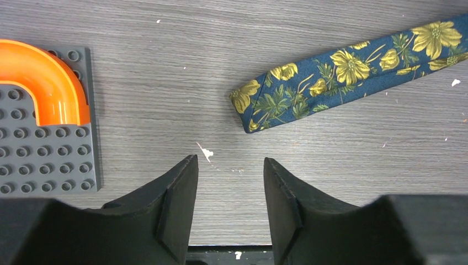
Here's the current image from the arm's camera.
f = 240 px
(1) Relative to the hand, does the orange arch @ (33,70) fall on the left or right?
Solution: left
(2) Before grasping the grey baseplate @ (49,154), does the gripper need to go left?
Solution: yes
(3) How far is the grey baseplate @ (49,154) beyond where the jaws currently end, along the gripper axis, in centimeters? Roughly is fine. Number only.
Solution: 4
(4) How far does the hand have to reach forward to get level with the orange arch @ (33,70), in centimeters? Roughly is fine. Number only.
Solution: 7
